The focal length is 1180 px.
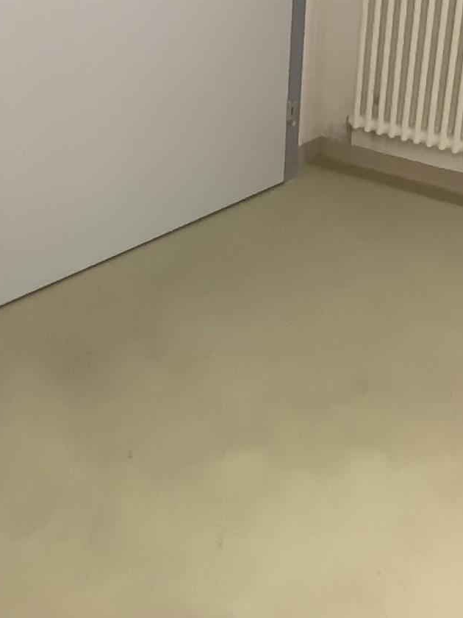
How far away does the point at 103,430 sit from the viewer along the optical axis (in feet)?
8.62

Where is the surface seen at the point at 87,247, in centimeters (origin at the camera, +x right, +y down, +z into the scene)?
(-41, -17, 332)

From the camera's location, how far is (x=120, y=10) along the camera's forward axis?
124 inches

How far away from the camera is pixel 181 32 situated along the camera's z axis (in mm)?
3354

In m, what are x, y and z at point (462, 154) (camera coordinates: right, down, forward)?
(0.72, -0.48, 3.75)

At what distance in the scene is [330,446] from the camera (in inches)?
102

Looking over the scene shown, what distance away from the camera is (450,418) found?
8.85 feet

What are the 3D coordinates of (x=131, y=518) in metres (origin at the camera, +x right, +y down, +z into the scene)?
(-0.20, 0.42, 2.35)

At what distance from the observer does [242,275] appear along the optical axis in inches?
131

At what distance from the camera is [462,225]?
144 inches

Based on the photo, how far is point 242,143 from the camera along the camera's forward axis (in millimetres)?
3737

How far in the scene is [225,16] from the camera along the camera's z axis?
348 cm
